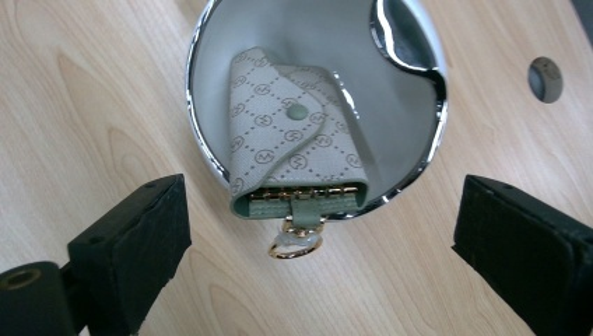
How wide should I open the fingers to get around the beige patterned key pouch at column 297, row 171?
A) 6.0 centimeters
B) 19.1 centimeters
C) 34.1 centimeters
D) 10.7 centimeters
A
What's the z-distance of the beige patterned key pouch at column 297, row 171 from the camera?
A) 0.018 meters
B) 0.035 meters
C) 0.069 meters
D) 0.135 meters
D
